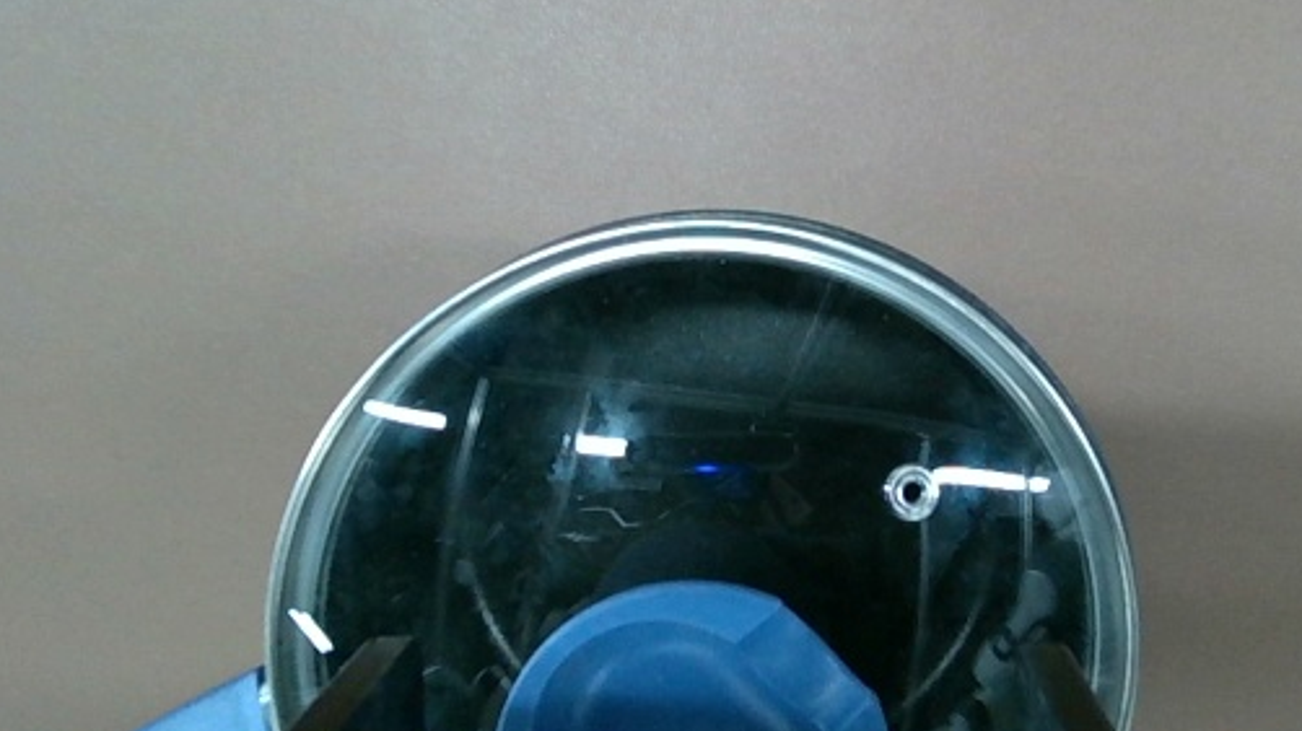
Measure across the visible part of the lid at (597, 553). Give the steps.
Actual span ≈ 17.1 cm
Edge pixels: (276, 553), (1126, 553)
Span in pixels = 1126 − 276 = 850 px
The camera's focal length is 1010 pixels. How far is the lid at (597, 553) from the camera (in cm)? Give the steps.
Distance = focal length × actual span / span in pixels = 1010 × 17.1 / 850 = 20.3 cm
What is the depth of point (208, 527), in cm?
28.1
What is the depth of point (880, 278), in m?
0.199
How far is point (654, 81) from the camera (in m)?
0.276
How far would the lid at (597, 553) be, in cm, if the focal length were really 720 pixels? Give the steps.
Distance = focal length × actual span / span in pixels = 720 × 17.1 / 850 = 14.5 cm
